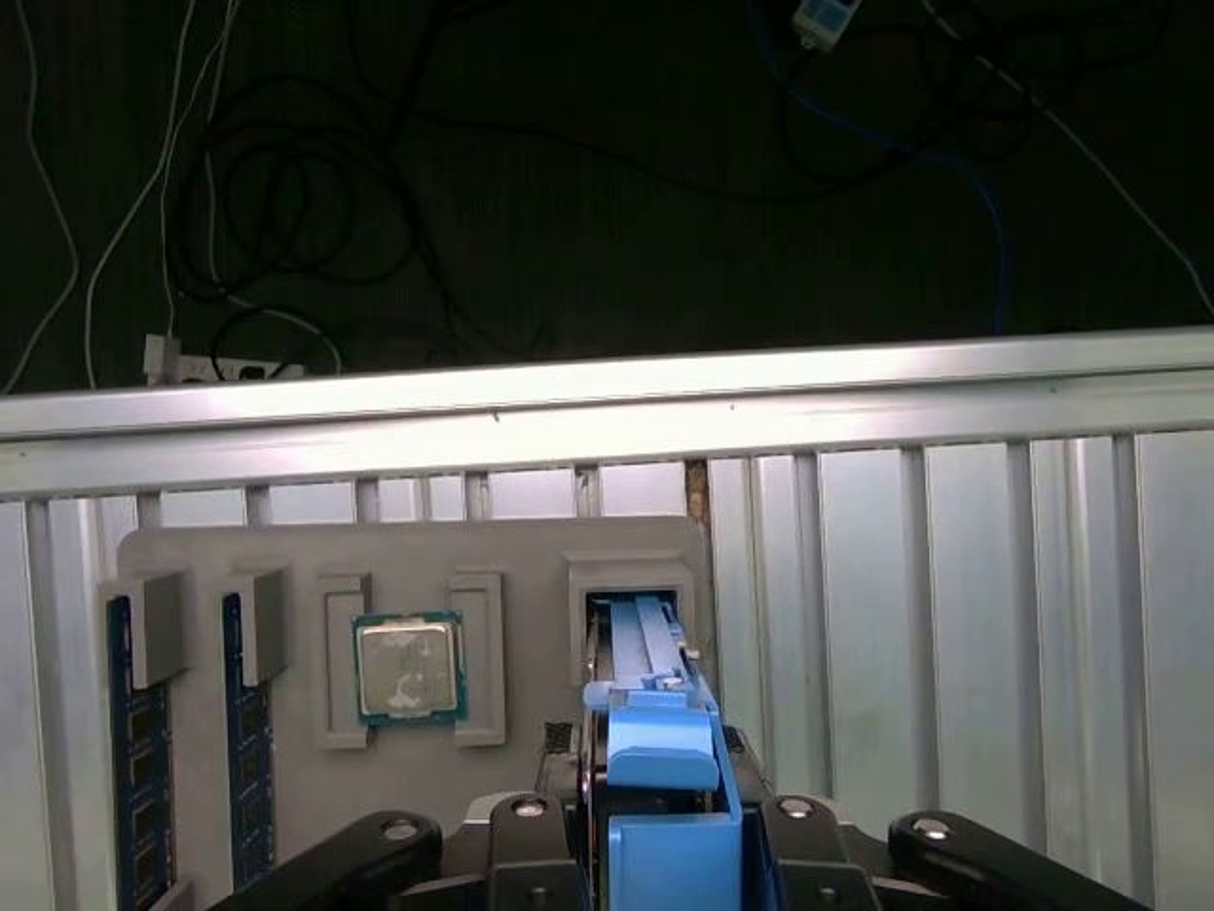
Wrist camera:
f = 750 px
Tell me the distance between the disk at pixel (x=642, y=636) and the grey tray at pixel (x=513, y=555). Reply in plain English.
Approximately 3.3 in.
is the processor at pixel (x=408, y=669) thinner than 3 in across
yes
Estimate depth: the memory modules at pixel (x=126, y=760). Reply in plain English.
It's roughly 9.5 in from the lens.
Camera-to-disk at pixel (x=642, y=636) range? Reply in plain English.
About 7.6 in.
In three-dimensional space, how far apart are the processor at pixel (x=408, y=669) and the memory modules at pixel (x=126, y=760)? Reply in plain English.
Just about 3.7 in.
